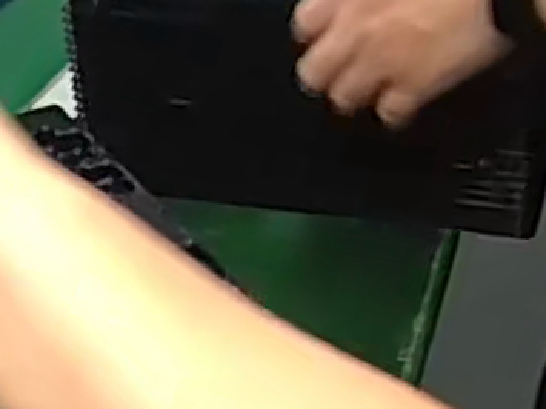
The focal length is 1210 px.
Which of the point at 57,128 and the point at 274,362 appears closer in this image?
the point at 274,362

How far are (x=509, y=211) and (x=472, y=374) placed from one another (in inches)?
14.42

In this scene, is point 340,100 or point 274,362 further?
point 340,100

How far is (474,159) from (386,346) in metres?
0.18

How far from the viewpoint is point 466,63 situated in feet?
1.95

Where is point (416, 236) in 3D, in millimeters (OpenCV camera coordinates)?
(87, 19, 743)

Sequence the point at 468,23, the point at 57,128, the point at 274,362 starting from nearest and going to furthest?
the point at 274,362, the point at 468,23, the point at 57,128

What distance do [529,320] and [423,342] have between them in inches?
16.05

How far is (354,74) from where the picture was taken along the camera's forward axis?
0.63 meters

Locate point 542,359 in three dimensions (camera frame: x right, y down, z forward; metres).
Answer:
(0.226, 0.129, 1.028)

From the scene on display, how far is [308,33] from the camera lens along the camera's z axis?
0.65 meters

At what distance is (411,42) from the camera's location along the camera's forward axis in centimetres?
60.0

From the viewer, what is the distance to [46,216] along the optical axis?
0.31m

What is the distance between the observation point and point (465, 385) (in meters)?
1.08

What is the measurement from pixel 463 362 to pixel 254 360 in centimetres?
81.4

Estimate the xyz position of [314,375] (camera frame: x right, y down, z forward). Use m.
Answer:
(0.010, 0.041, 0.293)

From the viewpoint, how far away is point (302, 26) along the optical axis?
2.133 ft

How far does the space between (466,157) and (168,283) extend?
19.63 inches

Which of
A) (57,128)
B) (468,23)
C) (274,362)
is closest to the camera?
(274,362)

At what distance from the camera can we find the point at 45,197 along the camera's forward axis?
1.024 ft

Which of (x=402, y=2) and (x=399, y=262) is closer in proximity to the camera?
(x=402, y=2)

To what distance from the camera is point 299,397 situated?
0.959 feet

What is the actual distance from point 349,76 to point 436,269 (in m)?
0.14
